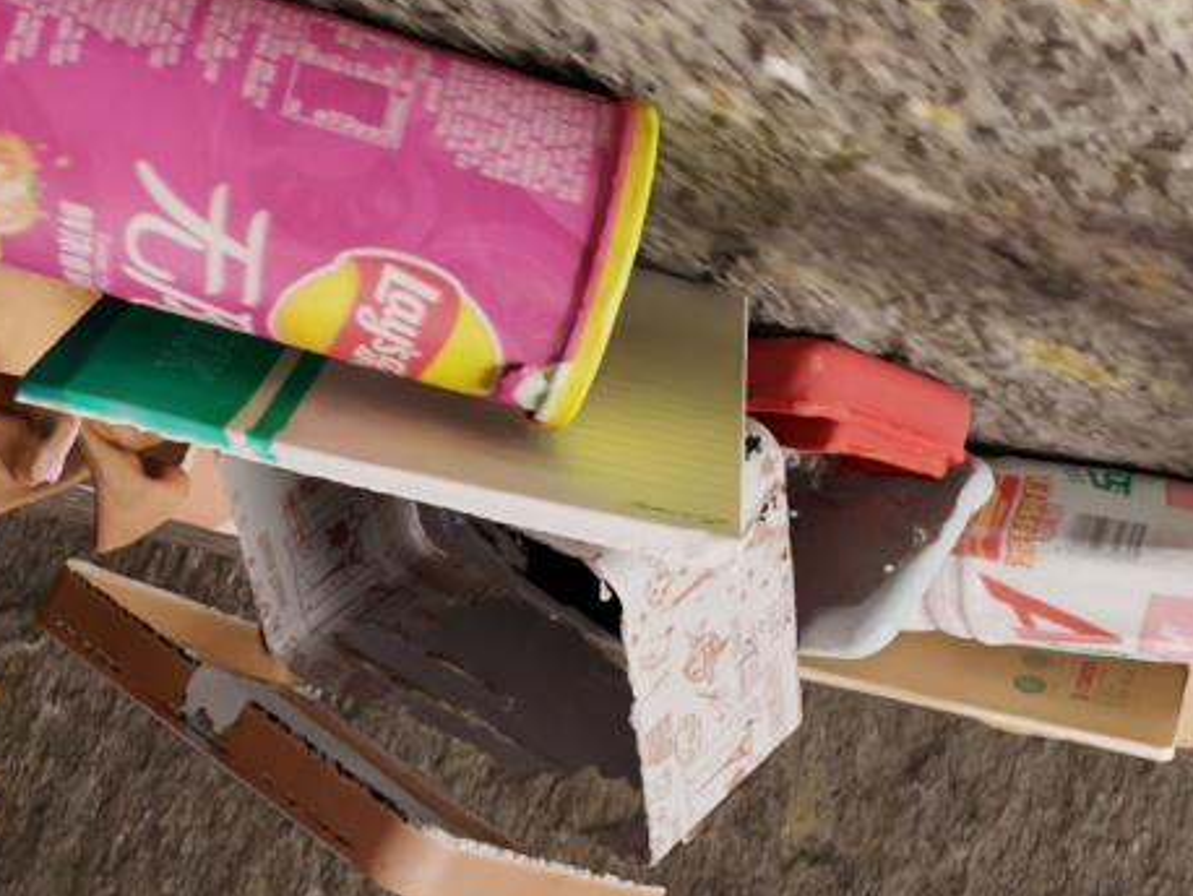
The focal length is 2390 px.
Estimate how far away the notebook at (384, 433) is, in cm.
57.2
